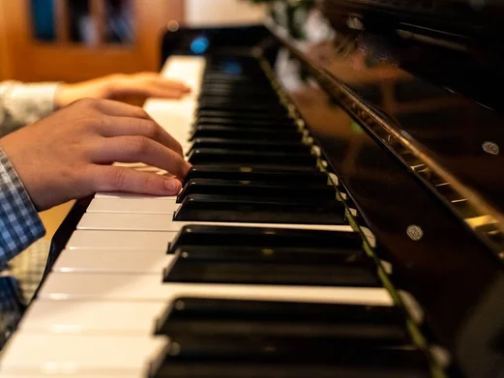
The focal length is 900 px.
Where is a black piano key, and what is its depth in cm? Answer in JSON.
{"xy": [282, 320], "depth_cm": 35.1}
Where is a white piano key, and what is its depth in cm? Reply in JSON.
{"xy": [194, 289], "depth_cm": 36.8}
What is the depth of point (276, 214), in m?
0.432
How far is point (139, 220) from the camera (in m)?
0.430
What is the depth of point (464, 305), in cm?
35.7
